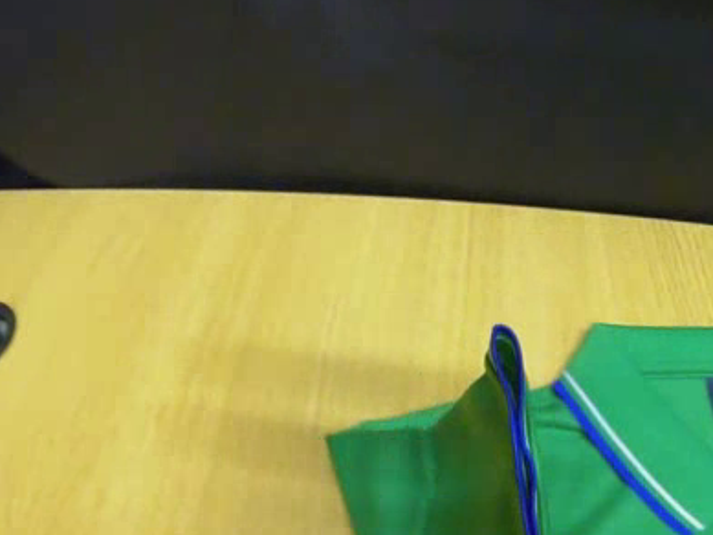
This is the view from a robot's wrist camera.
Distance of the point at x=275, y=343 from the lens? approx. 28.9 cm
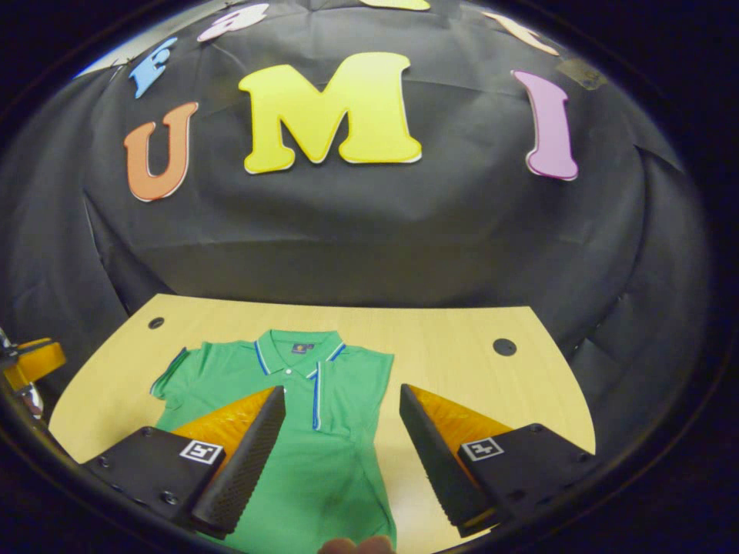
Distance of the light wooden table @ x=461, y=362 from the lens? approx. 41.8 cm
